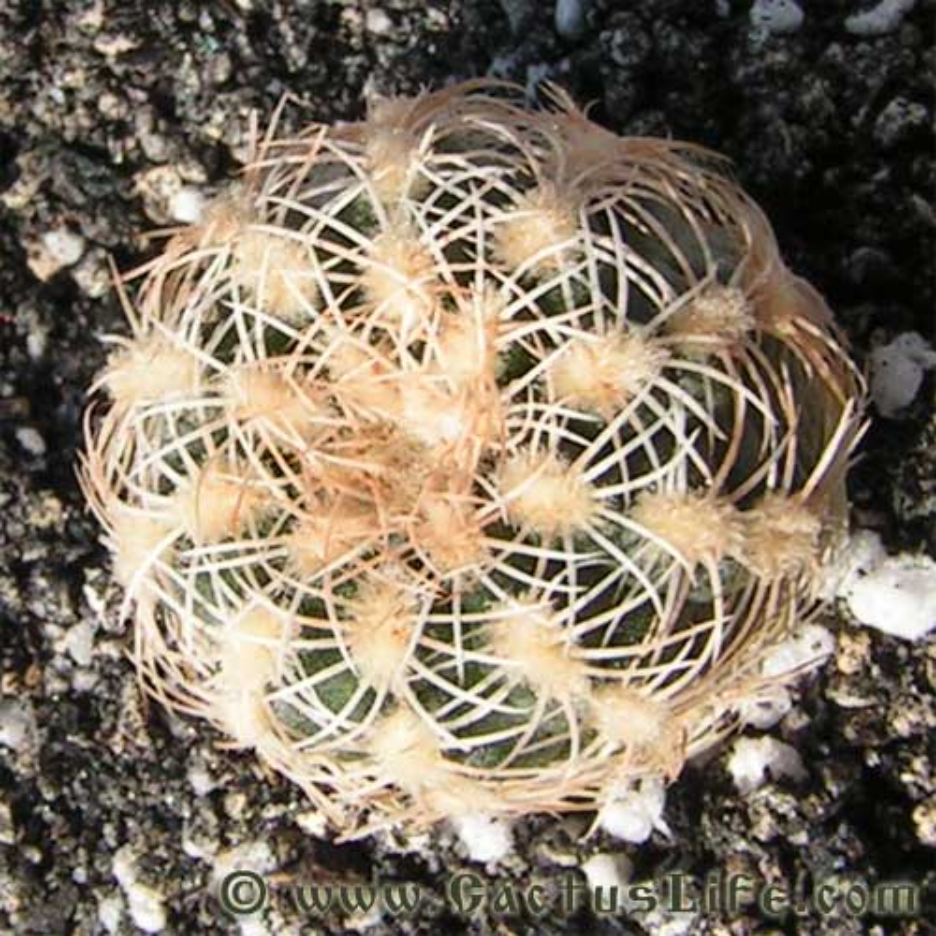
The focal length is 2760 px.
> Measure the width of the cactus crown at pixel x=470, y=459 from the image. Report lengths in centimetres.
3 cm.
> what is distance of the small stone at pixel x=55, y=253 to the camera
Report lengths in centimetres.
16 cm.
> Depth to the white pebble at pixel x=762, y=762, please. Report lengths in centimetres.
15 cm.
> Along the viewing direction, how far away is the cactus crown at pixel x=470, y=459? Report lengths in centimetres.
12 cm.
